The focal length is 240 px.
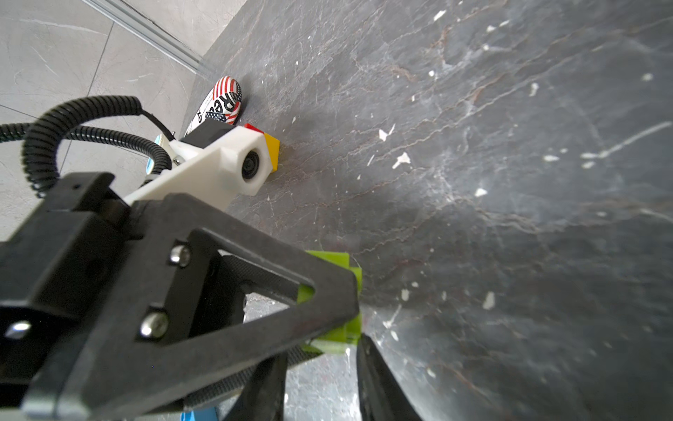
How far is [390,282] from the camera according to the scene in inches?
5.13

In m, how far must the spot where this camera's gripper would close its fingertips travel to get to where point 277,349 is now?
0.028

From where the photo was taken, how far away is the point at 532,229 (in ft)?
0.313

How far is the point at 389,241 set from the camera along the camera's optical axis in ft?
0.447

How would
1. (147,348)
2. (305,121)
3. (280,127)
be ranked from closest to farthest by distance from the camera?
(147,348), (305,121), (280,127)

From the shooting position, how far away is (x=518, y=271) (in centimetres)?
9.5

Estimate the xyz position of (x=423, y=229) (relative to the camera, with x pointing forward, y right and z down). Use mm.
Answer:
(125, 53, 9)

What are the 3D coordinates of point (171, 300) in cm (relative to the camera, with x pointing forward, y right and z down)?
(7.5, -4.9, 2.7)

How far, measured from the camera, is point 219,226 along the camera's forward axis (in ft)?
0.298

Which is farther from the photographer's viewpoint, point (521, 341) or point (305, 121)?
point (305, 121)

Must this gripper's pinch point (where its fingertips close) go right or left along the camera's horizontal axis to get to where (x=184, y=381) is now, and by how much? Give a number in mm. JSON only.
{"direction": "left", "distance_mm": 39}

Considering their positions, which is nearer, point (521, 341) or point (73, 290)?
point (73, 290)

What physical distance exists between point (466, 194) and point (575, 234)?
4.0 cm

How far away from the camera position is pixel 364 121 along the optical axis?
17.0 cm

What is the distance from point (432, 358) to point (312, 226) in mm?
108

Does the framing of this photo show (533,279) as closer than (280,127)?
Yes

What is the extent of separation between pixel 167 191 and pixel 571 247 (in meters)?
0.172

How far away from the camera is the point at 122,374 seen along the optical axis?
2.43 inches

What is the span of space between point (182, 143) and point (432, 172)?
14.8 cm

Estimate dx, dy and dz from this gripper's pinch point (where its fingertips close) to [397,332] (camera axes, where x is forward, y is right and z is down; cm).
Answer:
(2.7, 3.8, 0.8)

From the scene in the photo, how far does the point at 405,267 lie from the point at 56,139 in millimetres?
173

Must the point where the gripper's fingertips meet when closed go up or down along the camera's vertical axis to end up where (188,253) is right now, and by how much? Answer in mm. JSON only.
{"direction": "up", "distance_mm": 36}

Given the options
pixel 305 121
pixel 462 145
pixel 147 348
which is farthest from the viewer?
pixel 305 121

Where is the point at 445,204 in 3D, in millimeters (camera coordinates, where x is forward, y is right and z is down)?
(120, 62, -3)

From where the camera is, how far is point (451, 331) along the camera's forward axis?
10.6cm

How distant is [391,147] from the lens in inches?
5.90
